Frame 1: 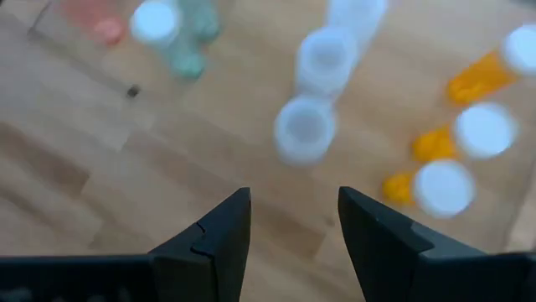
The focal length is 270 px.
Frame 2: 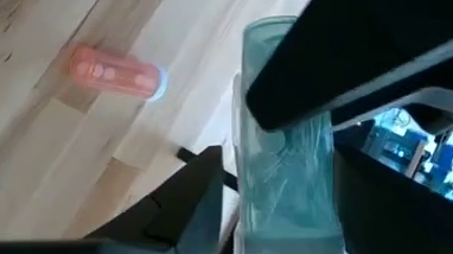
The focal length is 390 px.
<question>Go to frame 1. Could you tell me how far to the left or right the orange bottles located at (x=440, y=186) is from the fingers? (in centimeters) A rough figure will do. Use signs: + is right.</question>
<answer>7</answer>
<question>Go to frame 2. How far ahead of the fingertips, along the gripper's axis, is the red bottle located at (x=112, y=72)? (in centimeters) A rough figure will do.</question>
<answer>15</answer>
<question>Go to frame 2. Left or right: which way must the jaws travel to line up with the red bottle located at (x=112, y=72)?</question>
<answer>left</answer>
